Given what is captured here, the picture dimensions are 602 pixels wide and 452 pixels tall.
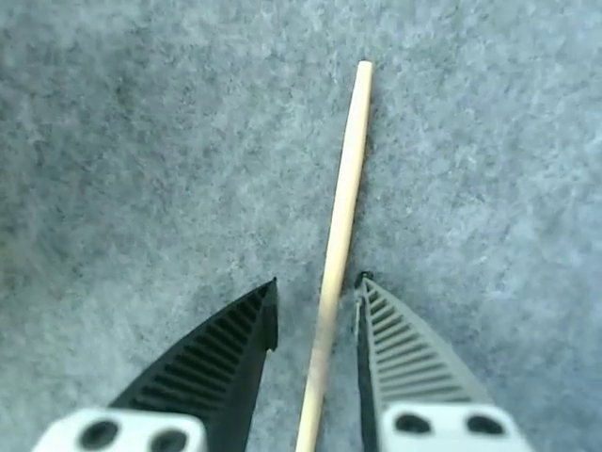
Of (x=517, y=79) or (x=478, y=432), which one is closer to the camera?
(x=478, y=432)

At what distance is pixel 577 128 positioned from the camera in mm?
112

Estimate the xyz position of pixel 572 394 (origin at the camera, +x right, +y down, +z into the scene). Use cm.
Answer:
(8.1, 5.0, 12.6)

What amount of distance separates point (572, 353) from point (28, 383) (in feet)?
0.56

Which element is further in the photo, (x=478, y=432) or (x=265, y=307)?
(x=265, y=307)

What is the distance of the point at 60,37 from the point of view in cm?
11.9

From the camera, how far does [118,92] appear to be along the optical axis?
0.12 metres

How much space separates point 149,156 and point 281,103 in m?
0.04

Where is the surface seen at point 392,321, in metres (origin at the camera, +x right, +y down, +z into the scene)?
(0.022, 0.023, 0.104)

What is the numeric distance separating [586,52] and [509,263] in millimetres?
58

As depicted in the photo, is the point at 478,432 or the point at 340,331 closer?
the point at 478,432

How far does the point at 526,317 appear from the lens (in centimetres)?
12.3

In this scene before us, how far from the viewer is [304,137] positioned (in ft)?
0.39

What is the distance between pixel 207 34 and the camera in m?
0.12

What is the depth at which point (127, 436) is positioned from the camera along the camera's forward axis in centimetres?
7.1

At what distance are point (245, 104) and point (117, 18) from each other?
0.138 ft

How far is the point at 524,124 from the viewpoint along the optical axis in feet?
0.37

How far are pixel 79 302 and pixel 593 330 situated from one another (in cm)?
15.4

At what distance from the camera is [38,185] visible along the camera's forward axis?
0.13m

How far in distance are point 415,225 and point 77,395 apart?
0.400 feet

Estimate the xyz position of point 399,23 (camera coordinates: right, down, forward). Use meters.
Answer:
(0.026, -0.053, 0.111)
